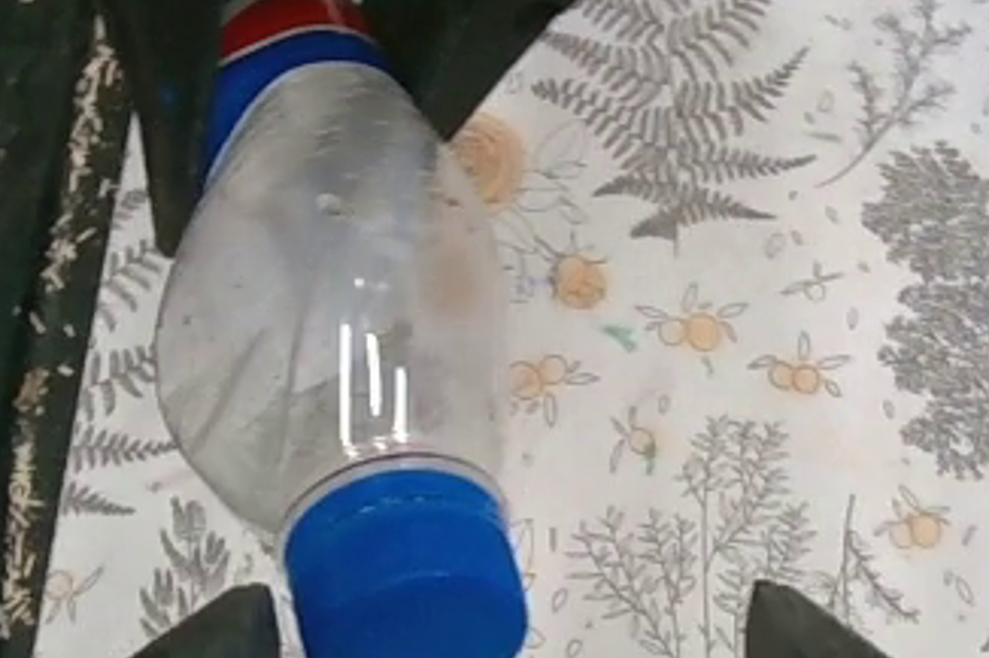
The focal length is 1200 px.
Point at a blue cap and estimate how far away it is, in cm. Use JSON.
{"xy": [411, 604], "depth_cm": 14.7}
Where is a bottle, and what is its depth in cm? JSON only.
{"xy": [335, 301], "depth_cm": 16.5}
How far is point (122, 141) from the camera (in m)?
0.411
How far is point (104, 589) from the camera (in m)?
0.359
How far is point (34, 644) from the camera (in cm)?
35.4
